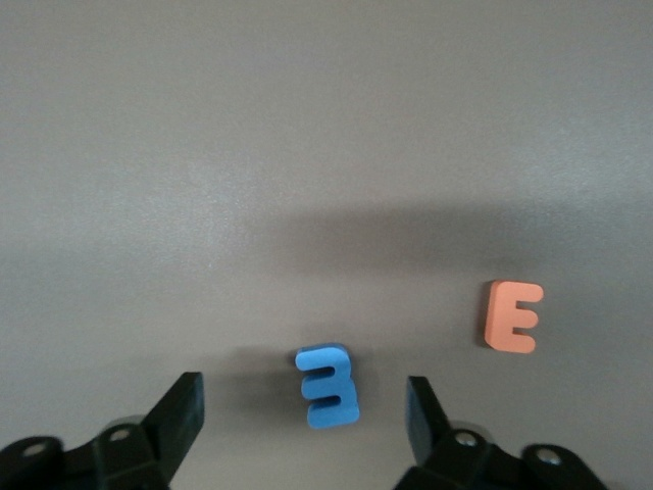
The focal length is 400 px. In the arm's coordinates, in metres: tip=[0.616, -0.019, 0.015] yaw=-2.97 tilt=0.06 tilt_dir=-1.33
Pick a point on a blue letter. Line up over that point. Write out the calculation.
Blue letter: at (329, 386)
Where the gripper would land: (307, 385)
Offset right in the image: about 0.010 m
Offset up in the image: about -0.002 m
Image right, in the arm's axes = (cos(yaw), sin(yaw)) = (cos(-2.97), sin(-2.97)) = (-0.985, -0.171)
Image up, in the arm's axes = (-sin(yaw), cos(yaw)) = (0.171, -0.985)
Move = offset right * image right + offset up * image up = 0.010 * (-0.985, -0.171) + (-0.002) * (0.171, -0.985) = (-0.010, 0.000) m
New position = tip + move = (0.616, -0.019) + (-0.010, 0.000) = (0.606, -0.019) m
Length of the move = sqrt((-0.010)^2 + 0.000^2) = 0.010 m
Lined up to begin with (within 0.02 m)? 0.010 < 0.02, so yes
